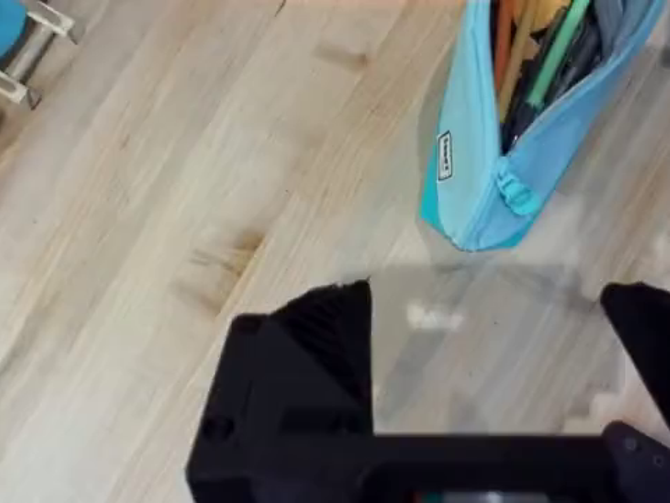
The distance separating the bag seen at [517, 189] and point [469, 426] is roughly 17.8 centimeters.
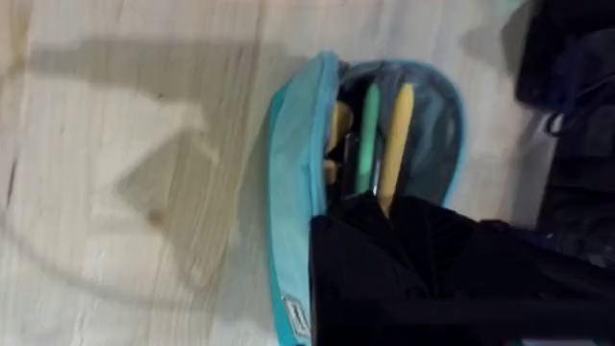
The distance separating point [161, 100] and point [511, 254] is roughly 21.7 centimeters.
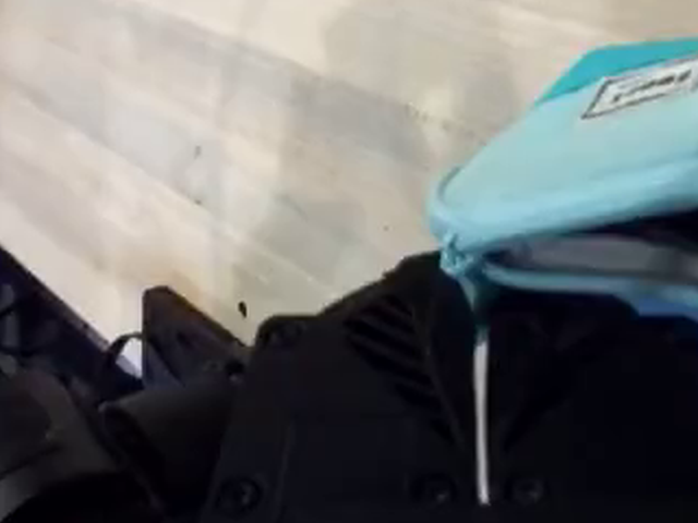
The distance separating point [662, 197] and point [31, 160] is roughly 51.0 centimeters.
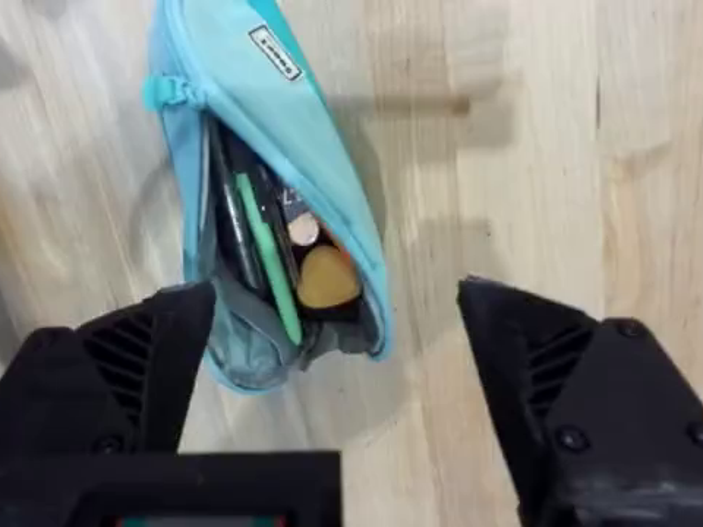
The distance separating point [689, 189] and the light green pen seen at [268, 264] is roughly 27.7 centimeters.
